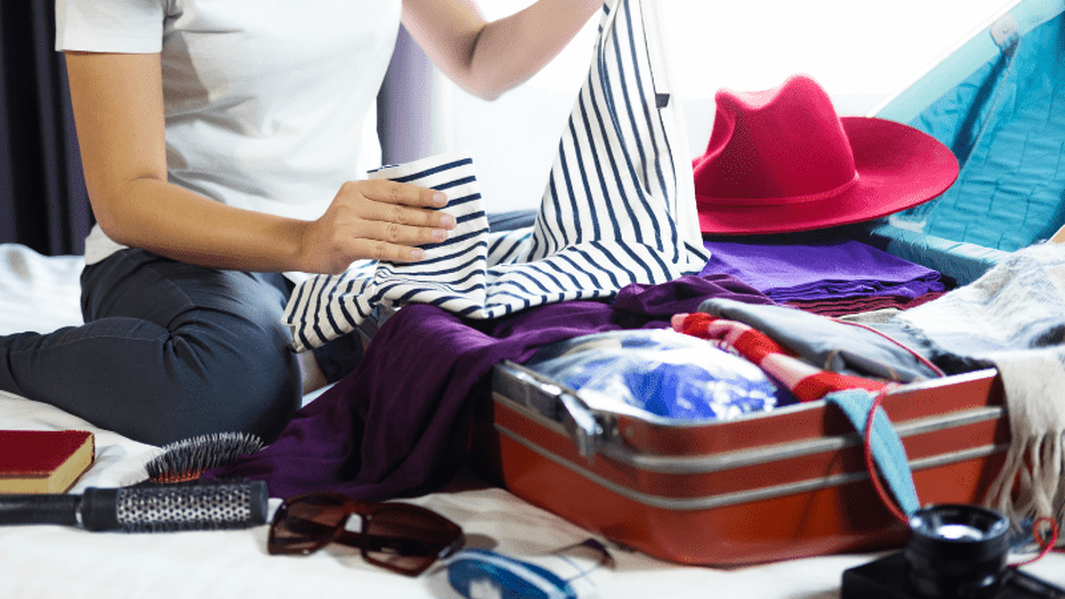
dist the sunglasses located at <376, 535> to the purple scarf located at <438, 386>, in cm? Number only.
15
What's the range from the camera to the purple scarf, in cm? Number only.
131
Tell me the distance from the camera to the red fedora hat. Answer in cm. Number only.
188
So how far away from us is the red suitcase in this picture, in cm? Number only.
115
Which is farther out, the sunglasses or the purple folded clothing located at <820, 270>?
purple folded clothing
